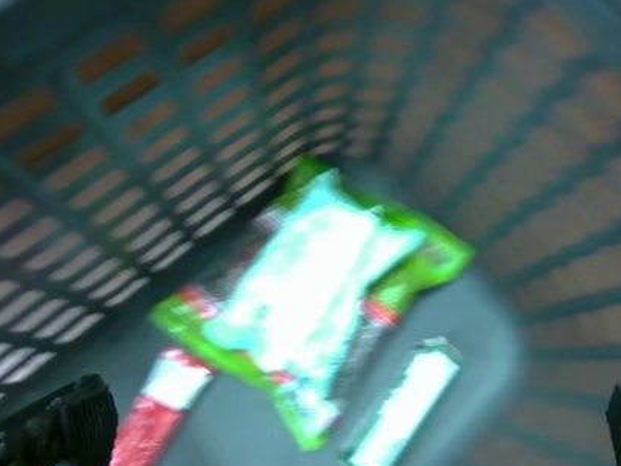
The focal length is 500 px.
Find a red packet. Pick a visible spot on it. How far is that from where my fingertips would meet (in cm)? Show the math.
Where the fingertips would meet: at (361, 401), depth ≈ 9.5 cm
Red packet: at (182, 376), depth ≈ 32.3 cm
Forward = object depth - fingertip depth = 32.3 - 9.5 = 22.8 cm
Right of the fingertips ≈ -11.8 cm
Down from the fingertips ≈ 6.5 cm
Distance = sqrt(forward^2 + right^2 + down^2) = sqrt(22.8^2 + (-11.8)^2 + 6.5^2) = 26.5 cm
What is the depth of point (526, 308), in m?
0.35
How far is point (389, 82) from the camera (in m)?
0.30
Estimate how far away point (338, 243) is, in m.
0.32
